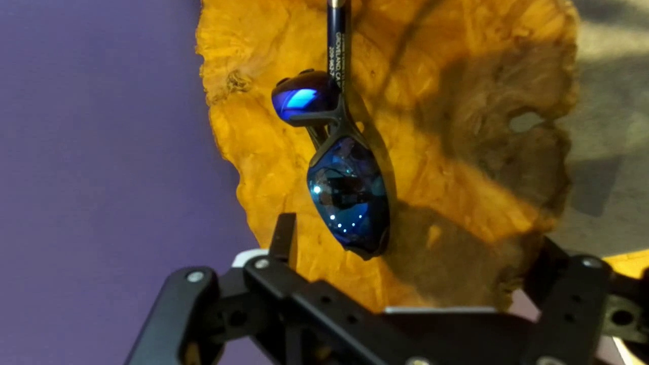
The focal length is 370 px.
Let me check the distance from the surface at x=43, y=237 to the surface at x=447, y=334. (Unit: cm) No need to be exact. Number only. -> 31
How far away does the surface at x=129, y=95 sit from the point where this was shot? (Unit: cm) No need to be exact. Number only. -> 35
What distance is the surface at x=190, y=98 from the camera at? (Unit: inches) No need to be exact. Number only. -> 15
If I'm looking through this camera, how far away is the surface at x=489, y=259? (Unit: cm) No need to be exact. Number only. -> 15
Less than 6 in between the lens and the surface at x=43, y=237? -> no
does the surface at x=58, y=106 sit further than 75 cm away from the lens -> no
